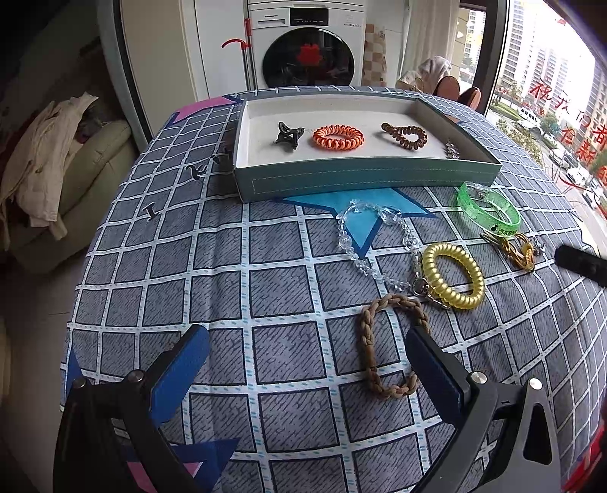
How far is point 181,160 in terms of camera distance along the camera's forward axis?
245mm

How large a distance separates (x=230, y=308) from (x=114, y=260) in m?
0.14

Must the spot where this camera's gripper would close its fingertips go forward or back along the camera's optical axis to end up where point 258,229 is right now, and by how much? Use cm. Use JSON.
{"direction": "forward", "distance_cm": 4.3}

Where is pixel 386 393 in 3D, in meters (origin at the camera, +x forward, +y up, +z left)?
(0.106, -0.072, -0.043)

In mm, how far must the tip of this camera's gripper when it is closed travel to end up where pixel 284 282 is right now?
30

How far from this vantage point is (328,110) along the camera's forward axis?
31.0 cm

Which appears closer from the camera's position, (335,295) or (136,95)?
(335,295)

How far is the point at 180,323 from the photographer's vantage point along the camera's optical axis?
0.433 feet

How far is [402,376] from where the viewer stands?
4.40 inches

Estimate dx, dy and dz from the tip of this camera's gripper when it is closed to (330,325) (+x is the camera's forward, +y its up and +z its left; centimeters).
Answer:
(0.1, -0.3, -1.4)

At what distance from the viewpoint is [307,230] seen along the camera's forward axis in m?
0.17

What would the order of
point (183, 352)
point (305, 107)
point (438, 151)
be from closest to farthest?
point (183, 352) < point (438, 151) < point (305, 107)

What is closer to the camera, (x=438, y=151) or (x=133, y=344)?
(x=133, y=344)

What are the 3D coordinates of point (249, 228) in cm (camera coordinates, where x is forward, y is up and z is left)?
(17.4, 2.4, 4.3)

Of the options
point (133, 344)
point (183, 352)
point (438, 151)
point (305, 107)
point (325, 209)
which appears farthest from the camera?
point (305, 107)

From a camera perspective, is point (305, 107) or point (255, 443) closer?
point (255, 443)

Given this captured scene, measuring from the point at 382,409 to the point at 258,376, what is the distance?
0.07 meters

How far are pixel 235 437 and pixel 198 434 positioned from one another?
0.02m

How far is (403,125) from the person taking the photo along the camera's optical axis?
0.29m

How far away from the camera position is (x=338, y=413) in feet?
0.34

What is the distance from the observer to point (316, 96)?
11.48 inches

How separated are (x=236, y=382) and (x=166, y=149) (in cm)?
32.9

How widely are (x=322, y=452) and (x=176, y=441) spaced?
0.08 meters

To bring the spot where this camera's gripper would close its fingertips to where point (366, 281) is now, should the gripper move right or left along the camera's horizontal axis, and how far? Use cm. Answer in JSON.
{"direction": "right", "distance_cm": 3.9}

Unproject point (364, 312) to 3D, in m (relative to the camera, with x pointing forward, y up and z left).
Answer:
(0.130, -0.031, -0.034)

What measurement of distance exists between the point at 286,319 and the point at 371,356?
0.05m

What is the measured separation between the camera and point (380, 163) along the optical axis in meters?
0.17
